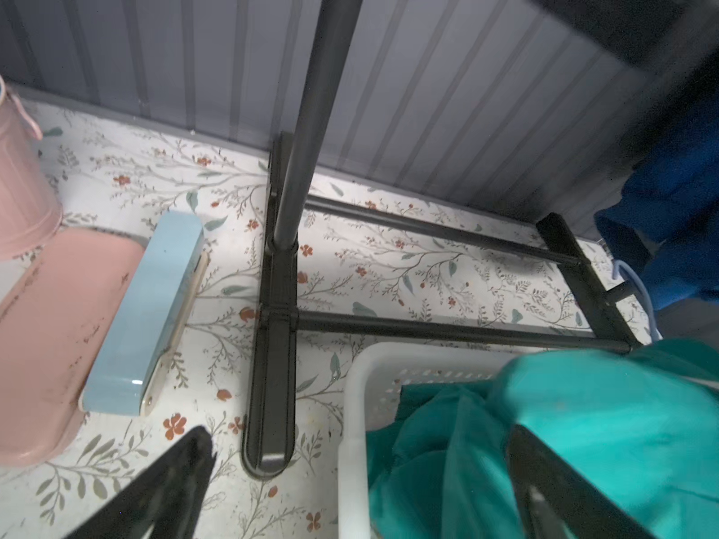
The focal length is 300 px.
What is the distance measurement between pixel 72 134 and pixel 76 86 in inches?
3.60

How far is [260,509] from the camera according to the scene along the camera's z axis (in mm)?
228

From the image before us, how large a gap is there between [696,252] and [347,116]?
0.438 m

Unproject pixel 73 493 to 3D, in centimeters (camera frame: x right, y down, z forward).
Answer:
(-18.7, 13.8, 19.5)

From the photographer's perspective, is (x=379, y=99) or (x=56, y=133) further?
(x=379, y=99)

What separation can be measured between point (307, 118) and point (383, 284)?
0.756ft

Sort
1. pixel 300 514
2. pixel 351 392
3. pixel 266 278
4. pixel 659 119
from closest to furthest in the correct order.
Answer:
pixel 351 392 < pixel 300 514 < pixel 266 278 < pixel 659 119

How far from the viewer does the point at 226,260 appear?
32.7 cm

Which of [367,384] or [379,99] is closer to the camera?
[367,384]

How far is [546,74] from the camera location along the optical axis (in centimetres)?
43.2

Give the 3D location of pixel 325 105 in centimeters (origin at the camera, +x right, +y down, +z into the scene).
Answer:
(-2.3, -10.5, 20.6)

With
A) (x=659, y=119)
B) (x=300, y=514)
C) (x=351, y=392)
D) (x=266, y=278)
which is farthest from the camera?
(x=659, y=119)

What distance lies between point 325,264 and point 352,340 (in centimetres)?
9.6

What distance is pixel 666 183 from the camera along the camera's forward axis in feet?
1.238

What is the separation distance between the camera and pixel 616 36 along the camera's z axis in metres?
0.405

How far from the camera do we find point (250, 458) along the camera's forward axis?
0.720 ft

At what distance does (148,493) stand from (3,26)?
51.8 cm

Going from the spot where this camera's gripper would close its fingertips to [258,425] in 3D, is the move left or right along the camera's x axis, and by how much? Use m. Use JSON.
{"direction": "left", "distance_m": 0.076}

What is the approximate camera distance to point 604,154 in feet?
1.829

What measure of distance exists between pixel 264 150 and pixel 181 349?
305mm

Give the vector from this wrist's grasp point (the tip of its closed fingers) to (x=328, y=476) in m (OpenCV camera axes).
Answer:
(-0.026, 0.114, 0.161)

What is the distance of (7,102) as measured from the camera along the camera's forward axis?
0.674 feet

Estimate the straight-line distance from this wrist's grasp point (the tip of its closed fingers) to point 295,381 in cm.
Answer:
18.1

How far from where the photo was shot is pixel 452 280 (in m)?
0.454

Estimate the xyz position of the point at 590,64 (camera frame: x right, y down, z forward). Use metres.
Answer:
(0.325, -0.270, 0.429)

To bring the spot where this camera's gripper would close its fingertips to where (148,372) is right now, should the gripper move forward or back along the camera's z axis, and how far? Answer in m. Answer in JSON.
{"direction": "forward", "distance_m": 0.116}
